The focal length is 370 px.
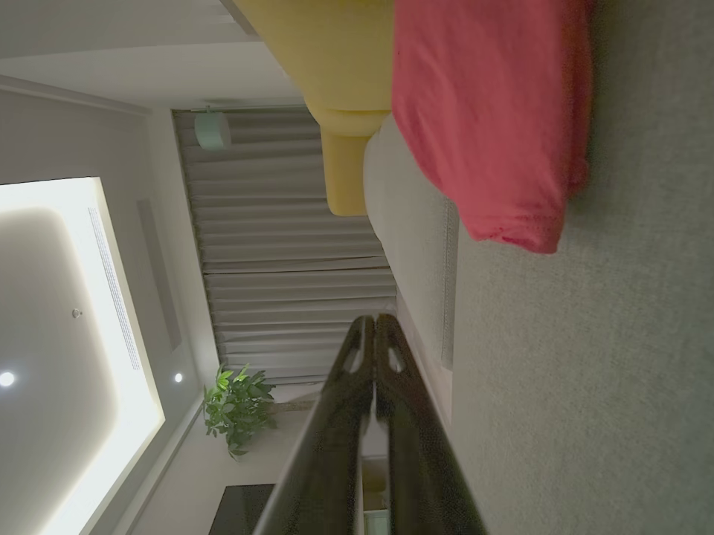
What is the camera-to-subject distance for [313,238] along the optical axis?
3770 mm

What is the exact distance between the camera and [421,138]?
0.258m

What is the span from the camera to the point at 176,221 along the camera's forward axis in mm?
3632

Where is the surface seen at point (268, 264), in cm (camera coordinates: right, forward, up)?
(-91.2, 383.9, 2.1)

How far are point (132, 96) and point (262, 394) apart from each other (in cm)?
261.5

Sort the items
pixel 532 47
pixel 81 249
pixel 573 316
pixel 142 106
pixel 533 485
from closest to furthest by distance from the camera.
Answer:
pixel 532 47, pixel 573 316, pixel 533 485, pixel 81 249, pixel 142 106

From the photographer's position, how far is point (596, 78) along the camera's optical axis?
158 millimetres

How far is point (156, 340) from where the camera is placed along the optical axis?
3436mm

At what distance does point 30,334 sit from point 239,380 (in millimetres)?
1672

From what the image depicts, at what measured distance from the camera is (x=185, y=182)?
355.9 cm

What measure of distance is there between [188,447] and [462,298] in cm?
376.0

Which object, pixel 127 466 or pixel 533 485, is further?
pixel 127 466

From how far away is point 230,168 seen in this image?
140.91 inches

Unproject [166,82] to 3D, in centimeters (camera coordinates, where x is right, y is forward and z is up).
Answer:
(-114.6, 231.5, 111.0)

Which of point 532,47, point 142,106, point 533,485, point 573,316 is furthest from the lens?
point 142,106

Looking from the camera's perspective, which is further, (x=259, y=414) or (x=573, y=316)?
(x=259, y=414)

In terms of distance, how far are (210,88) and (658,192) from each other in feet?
9.560

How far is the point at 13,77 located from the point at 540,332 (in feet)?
8.987

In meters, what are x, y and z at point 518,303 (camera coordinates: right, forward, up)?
(0.103, 0.230, -0.023)

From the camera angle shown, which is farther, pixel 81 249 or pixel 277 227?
pixel 277 227

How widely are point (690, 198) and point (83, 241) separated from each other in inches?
124.18

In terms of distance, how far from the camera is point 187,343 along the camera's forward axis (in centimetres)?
395.2

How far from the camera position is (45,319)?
223.1 centimetres
